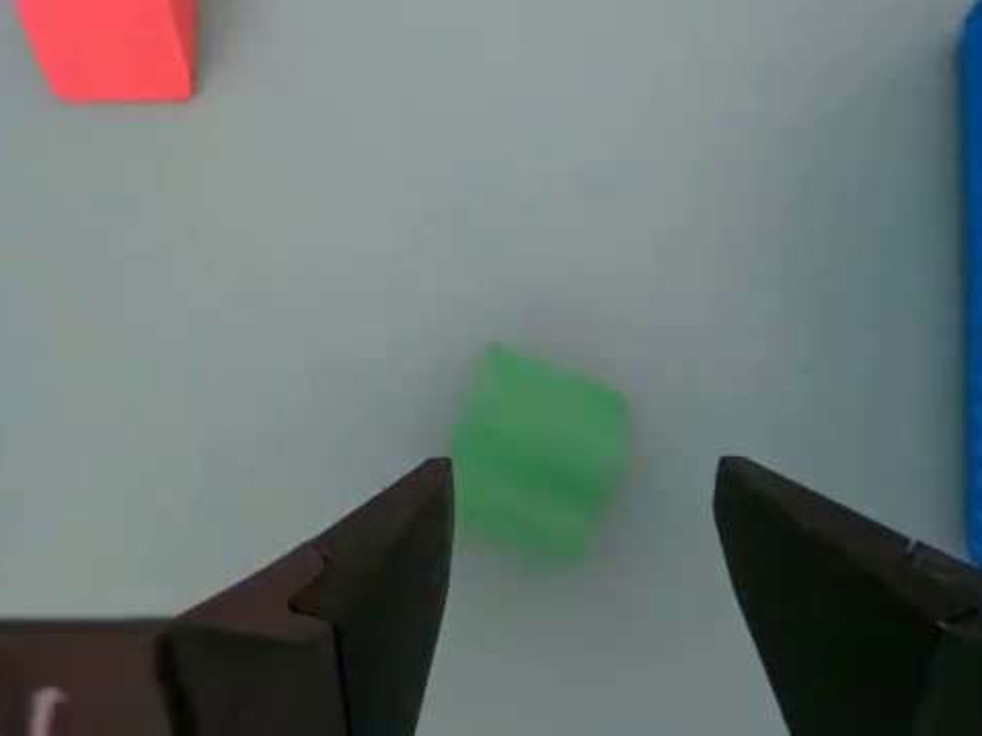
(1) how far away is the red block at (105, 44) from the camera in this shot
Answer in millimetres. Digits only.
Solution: 136
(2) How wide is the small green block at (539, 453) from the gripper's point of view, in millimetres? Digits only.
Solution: 37
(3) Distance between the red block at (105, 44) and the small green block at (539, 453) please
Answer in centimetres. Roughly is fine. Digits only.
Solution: 12
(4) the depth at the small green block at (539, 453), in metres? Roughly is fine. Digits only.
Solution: 0.14
